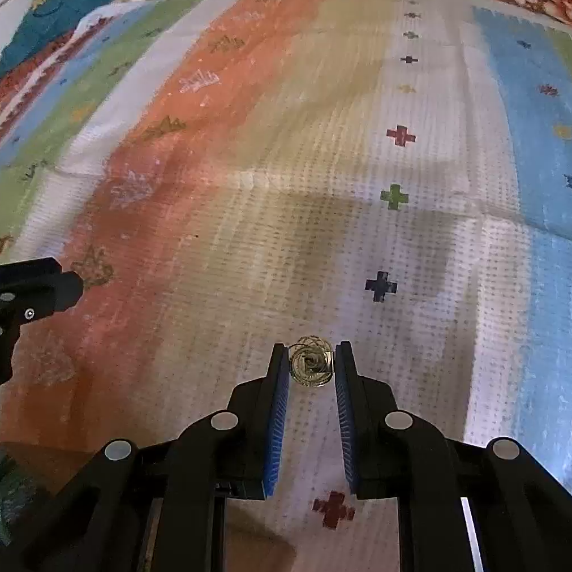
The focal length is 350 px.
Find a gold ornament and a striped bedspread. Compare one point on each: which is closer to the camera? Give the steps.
Gold ornament: at (312, 361), depth ≈ 12.6 cm
Striped bedspread: at (544, 185), depth ≈ 20.1 cm
Depths: 12.6 < 20.1
Answer: gold ornament
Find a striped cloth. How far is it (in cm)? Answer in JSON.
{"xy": [431, 174], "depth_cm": 20.6}
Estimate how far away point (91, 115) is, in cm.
27.8
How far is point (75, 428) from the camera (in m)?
0.157
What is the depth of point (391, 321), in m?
0.171
